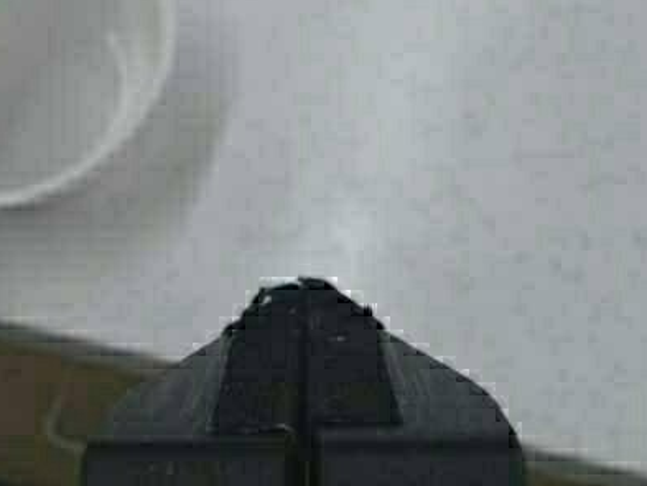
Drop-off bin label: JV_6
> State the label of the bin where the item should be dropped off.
The drop-off bin's label is JV_6.
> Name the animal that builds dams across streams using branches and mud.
The beaver builds dams across streams using branches and mud.
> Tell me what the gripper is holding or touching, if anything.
The gripper doesn't appear to be holding or touching anything.
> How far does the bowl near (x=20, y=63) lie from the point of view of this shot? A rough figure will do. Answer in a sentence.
The depth is 48 cm.
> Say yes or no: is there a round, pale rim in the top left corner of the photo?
Yes, there is.
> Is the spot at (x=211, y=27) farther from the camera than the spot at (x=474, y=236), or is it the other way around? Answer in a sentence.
It's the spot at (x=211, y=27).
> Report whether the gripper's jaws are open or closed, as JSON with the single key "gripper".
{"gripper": "closed"}
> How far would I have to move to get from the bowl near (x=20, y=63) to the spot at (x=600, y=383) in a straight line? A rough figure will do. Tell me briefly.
Around 29 cm, point to point.
